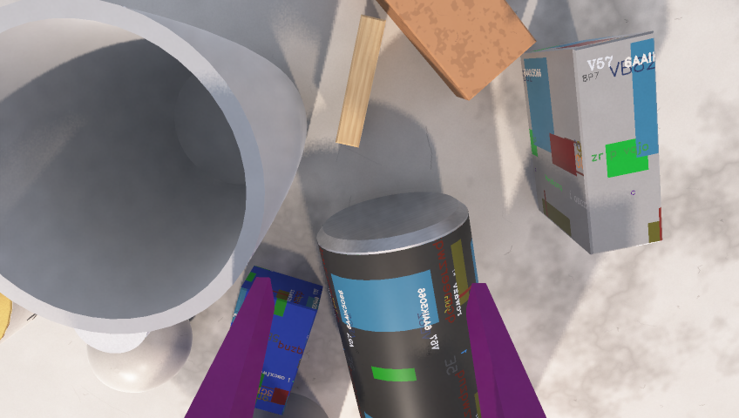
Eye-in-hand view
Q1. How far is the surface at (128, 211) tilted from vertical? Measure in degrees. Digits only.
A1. 3

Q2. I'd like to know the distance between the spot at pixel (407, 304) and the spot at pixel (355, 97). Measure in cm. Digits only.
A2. 9.4

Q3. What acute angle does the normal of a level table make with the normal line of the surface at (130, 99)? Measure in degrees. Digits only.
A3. 86

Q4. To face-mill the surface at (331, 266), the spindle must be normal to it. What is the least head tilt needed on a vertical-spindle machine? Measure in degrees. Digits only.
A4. 54

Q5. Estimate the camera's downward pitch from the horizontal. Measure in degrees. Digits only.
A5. 73

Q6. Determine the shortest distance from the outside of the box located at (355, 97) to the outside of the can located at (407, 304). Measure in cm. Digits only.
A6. 3.4

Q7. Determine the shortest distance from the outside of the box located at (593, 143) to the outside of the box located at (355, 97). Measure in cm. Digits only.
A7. 7.1

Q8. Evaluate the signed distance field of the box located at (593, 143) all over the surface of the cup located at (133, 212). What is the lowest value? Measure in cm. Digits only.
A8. 10.8

